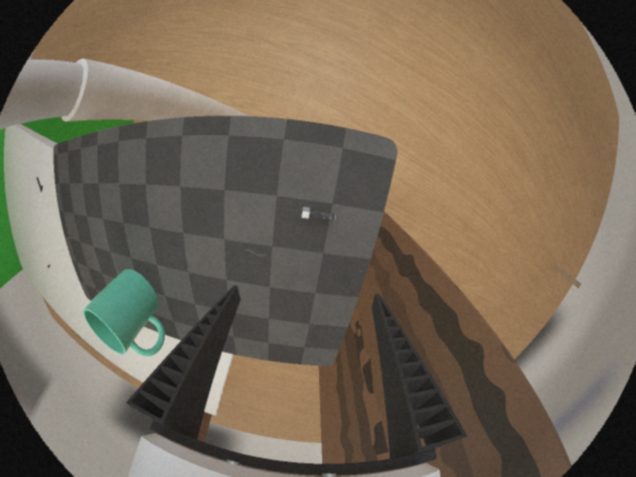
Query: If I wanted my jaws lined up with pixel [349, 224], how far would I slide sideways, in cm? No need to be exact. Spell it out.
Result: right: four centimetres
Query: how far to the bolt located at [316, 215] from the fingertips
(Unit: cm) No need to be exact. Spell it out.
Result: seven centimetres
Query: Which horizontal and vertical shift centers the end effector on the mug, in cm? No need to be exact. Spell it out.
Result: left: twenty-two centimetres, down: four centimetres
Query: left/right + up/down from the tool axis to pixel [293, 164]
(Unit: cm) No need to be exact. Spell it out.
Result: left: one centimetre, up: nine centimetres
Query: left/right distance from the fingertips to pixel [364, 154]
(Unit: cm) No need to be exact. Spell it out.
Result: right: five centimetres
Query: Along the approach vector, what's the offset from the TCP to pixel [293, 164], in cm? No need to be exact. Spell it out.
Result: six centimetres
